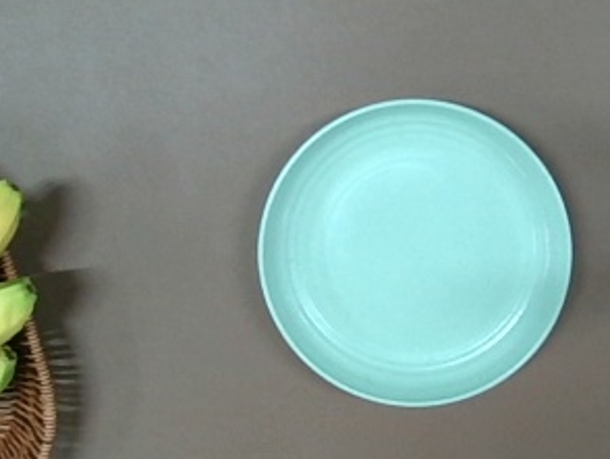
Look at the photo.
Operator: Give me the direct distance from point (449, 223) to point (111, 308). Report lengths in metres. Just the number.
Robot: 0.236
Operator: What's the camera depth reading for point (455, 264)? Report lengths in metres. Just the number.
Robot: 0.522
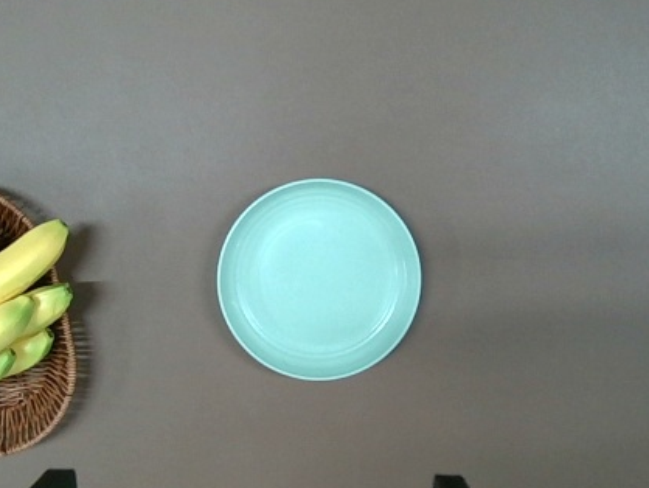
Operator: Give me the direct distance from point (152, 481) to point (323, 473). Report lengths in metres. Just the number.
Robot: 0.184
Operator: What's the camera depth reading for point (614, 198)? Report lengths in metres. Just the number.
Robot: 0.613
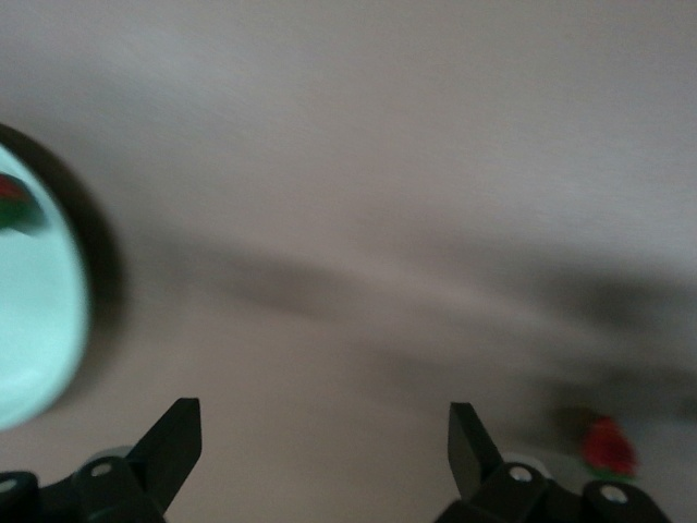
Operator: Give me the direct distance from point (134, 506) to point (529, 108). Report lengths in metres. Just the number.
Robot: 0.241
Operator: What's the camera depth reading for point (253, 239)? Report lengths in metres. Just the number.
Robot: 0.251
